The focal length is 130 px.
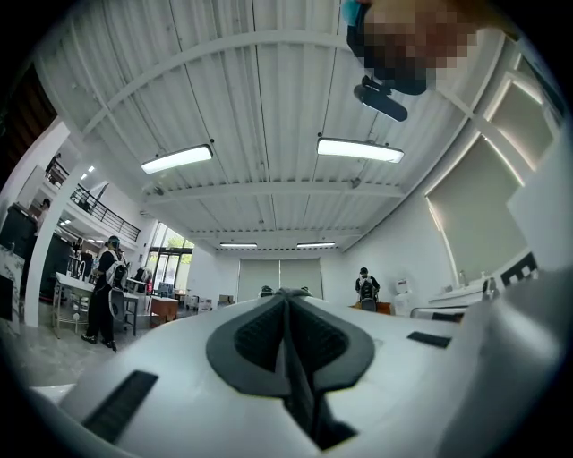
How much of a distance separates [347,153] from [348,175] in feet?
2.61

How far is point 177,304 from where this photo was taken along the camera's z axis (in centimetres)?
273.6

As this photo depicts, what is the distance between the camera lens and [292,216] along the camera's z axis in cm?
334.6

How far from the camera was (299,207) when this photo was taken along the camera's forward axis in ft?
9.82

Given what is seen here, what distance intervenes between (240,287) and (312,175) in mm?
4845

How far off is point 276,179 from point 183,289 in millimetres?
5578

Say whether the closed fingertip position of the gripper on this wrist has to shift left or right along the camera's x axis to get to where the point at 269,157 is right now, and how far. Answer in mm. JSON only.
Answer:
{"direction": "left", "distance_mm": 234}

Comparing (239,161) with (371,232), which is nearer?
(239,161)

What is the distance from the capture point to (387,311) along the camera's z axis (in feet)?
8.52

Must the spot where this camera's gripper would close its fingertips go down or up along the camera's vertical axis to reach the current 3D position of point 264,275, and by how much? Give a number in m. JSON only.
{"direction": "down", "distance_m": 1.834}

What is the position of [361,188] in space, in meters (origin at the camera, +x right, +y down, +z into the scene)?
(1.388, -0.736, 2.212)

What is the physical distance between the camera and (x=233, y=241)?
4.40 meters

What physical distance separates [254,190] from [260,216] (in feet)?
3.95

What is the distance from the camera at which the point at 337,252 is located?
5651 millimetres

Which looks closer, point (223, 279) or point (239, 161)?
point (239, 161)

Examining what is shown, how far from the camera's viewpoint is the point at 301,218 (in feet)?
11.24

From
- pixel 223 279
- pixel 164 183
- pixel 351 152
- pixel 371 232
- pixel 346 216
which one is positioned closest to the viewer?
pixel 351 152

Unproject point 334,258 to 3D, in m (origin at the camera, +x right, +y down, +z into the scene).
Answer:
(2.141, 1.264, 5.566)

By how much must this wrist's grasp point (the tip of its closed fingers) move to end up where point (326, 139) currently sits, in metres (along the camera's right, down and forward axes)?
(0.437, -1.005, 1.152)

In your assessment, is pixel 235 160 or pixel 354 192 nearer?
pixel 235 160

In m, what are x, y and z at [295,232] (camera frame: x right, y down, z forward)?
(0.309, 0.100, 4.012)

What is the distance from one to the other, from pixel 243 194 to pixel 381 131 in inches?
89.87

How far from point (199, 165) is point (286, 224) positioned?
8.115 feet

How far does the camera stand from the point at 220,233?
4087 mm

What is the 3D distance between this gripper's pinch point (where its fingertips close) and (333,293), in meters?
5.85

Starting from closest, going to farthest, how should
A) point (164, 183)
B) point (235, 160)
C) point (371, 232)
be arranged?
1. point (235, 160)
2. point (164, 183)
3. point (371, 232)

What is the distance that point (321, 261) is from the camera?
553.2 centimetres
